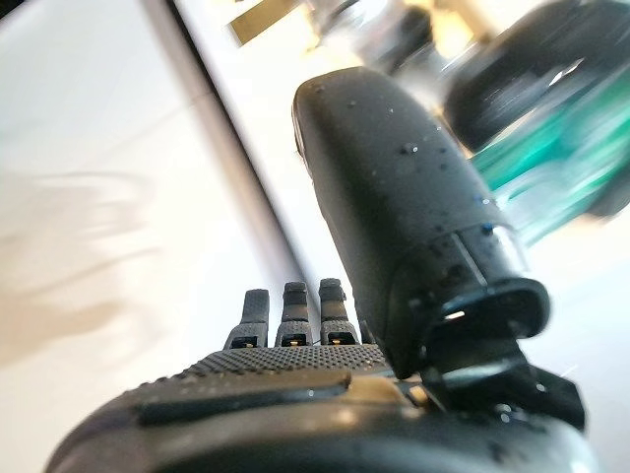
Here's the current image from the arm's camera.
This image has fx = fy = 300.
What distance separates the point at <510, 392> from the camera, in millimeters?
50 mm

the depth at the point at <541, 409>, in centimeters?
4.9 cm

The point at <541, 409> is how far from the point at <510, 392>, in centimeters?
0.6 cm

